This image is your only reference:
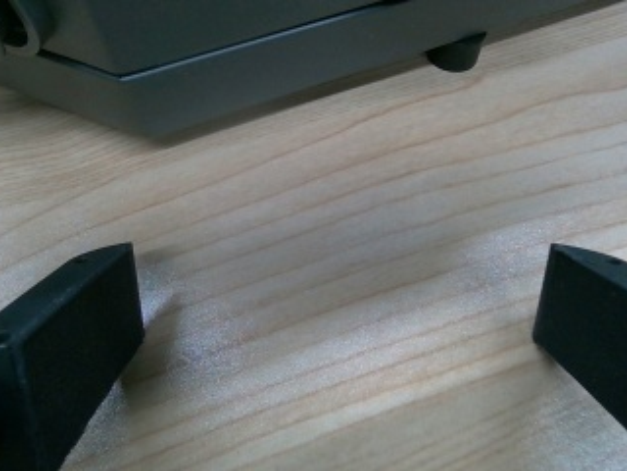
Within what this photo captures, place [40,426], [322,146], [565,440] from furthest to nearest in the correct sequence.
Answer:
[322,146] → [565,440] → [40,426]

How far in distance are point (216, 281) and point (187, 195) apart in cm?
3.5

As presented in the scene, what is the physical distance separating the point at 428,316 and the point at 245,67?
9.2 cm

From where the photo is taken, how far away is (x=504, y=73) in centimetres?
17.8

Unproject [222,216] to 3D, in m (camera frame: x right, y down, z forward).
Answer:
(-0.031, -0.006, 0.141)

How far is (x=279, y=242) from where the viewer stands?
5.43 inches

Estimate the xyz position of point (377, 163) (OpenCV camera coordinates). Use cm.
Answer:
(2.3, -2.6, 15.4)

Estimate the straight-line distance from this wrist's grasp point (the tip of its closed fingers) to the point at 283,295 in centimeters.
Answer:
2.3

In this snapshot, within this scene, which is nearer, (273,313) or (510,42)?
(273,313)

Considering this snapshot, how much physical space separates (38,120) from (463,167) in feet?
0.528

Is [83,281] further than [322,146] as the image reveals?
No

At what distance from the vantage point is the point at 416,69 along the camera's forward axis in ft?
0.581

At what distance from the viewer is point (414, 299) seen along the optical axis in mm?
129

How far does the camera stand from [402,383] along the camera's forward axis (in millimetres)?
117

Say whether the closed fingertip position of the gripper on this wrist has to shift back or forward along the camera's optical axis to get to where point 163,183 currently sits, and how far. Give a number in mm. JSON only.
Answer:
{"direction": "forward", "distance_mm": 33}

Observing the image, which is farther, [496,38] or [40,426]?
[496,38]

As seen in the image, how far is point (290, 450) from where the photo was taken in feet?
0.357

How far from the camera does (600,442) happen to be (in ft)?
0.342

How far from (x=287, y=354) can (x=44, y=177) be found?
0.351 ft

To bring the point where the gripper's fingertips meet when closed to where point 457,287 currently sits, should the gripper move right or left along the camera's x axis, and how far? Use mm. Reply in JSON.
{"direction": "right", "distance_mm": 39}

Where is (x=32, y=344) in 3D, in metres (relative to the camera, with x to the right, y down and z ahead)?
(-0.042, 0.016, 0.061)

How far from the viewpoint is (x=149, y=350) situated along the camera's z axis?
0.105m

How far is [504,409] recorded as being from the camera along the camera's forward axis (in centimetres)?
11.5

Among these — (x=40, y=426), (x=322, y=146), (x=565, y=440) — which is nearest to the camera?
(x=40, y=426)

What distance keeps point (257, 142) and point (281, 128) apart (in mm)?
11

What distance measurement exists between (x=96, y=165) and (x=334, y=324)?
102 millimetres

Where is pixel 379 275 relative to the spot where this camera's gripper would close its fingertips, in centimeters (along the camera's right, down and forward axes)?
(1.6, 0.5, 1.9)
